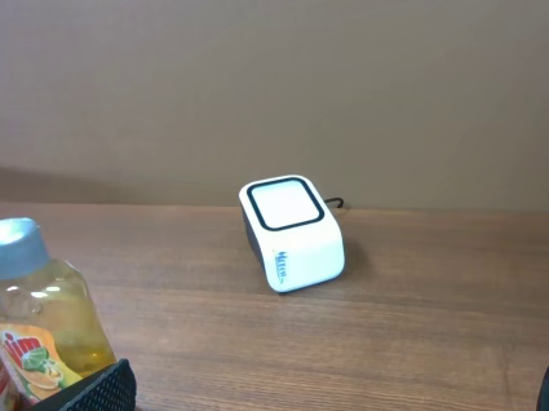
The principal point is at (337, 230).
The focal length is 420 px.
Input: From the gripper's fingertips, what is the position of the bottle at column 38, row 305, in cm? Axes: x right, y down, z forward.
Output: (-17.4, 0.8, 14.8)
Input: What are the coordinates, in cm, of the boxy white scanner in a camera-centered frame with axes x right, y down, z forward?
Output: (-4.5, 0.0, 44.1)
